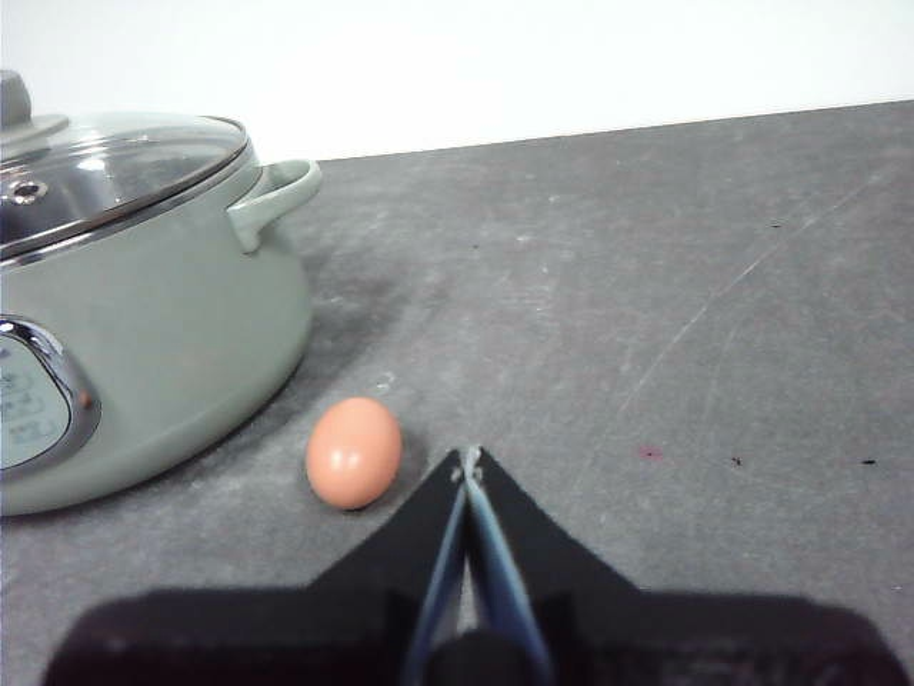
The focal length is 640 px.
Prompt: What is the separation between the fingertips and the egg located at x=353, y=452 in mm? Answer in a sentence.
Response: The separation between the fingertips and the egg located at x=353, y=452 measures 158 mm.

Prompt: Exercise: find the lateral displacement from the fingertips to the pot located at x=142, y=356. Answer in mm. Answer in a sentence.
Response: The lateral move that lines the hand up with the pot located at x=142, y=356 is 146 mm to the left.

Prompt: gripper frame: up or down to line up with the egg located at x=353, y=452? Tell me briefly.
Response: You'd move down.

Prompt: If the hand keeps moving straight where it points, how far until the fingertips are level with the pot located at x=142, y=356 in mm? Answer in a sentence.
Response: Along the tool axis, the pot located at x=142, y=356 sits beyond the tool tip by 154 mm.

